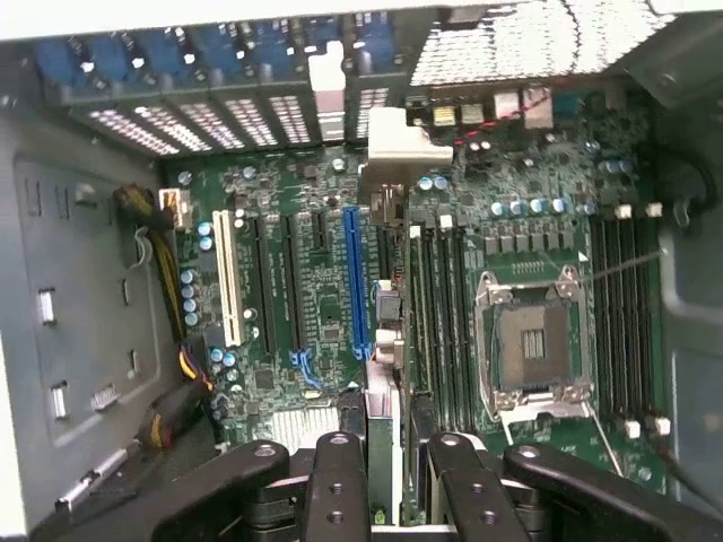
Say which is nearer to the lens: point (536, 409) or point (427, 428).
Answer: point (427, 428)
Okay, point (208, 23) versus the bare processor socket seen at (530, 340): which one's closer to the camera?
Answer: point (208, 23)
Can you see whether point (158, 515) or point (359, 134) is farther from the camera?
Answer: point (359, 134)
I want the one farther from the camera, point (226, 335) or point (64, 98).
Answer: point (226, 335)
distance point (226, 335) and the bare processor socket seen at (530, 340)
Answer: 19.9 centimetres
